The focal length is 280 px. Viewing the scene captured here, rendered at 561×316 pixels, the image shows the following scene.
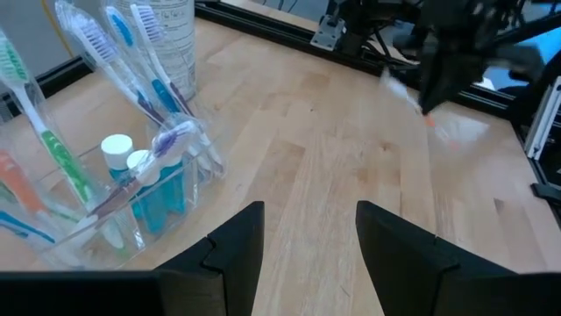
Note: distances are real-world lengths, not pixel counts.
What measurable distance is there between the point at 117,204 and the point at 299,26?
56.9 centimetres

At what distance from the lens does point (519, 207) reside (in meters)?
0.405

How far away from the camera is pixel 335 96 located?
0.508 metres

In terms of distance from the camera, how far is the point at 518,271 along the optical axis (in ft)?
1.085

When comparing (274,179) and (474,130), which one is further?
(474,130)

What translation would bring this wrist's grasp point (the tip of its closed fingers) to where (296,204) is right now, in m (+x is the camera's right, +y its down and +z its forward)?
(0.006, 0.032, 0.226)

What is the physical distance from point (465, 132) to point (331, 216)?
34.7 centimetres

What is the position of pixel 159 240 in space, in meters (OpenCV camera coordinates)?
(-0.120, 0.077, 0.276)

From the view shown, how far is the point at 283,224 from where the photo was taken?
31.5 centimetres

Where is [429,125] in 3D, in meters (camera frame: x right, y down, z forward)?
(0.262, -0.064, 0.506)

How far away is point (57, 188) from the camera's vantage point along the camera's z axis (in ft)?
0.954

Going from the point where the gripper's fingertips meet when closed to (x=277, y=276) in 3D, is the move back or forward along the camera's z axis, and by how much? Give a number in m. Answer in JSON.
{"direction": "forward", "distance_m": 0.165}

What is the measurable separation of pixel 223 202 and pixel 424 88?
0.300 meters

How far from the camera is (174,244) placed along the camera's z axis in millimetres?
276

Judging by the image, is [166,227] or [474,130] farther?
[474,130]

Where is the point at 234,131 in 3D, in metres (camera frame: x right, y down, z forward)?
(-0.068, -0.042, 0.400)

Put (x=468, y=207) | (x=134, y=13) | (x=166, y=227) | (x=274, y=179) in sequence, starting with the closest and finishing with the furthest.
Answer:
(x=134, y=13)
(x=166, y=227)
(x=274, y=179)
(x=468, y=207)

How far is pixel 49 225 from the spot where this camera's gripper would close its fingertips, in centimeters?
18.2

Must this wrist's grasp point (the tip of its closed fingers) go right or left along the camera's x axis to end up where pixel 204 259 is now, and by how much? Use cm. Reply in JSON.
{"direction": "left", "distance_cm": 2.8}

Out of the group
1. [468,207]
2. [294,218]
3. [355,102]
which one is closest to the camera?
[294,218]

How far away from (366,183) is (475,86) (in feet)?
1.388

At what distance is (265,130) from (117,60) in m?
0.222

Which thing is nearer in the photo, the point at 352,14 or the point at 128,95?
the point at 128,95

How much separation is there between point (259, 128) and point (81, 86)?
0.855 feet

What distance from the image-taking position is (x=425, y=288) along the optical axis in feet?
0.206

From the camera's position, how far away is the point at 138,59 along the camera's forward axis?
243 mm

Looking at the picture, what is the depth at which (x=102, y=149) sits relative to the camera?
21.5cm
